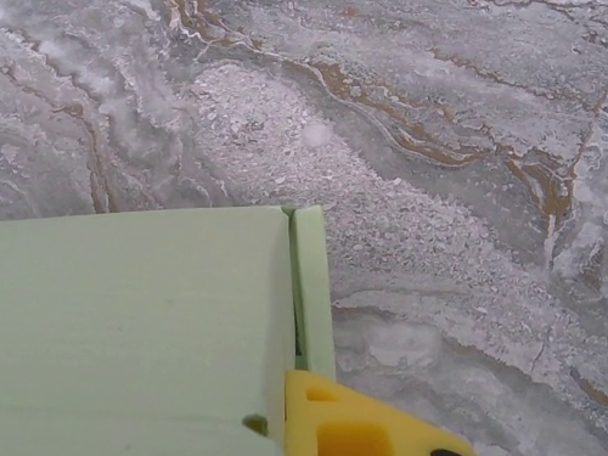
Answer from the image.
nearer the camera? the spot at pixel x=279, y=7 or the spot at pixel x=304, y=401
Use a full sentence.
Weighing the spot at pixel x=279, y=7 against the spot at pixel x=304, y=401 for camera distance, the nearer is the spot at pixel x=304, y=401.
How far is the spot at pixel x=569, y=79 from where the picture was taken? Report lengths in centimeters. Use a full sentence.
Looking through the camera, the spot at pixel x=569, y=79 is about 21.2 cm away.
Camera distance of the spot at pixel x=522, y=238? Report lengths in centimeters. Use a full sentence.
Judging by eye, the spot at pixel x=522, y=238 is 18.2 cm from the camera.
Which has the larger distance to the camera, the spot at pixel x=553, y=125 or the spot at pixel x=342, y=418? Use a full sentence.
Of the spot at pixel x=553, y=125 and the spot at pixel x=342, y=418, the camera is farther from the spot at pixel x=553, y=125.
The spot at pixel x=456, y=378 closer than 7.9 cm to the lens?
No.
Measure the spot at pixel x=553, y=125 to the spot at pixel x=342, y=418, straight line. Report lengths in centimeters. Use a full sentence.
A straight line from the spot at pixel x=553, y=125 to the spot at pixel x=342, y=418 would be 17.7 cm long.
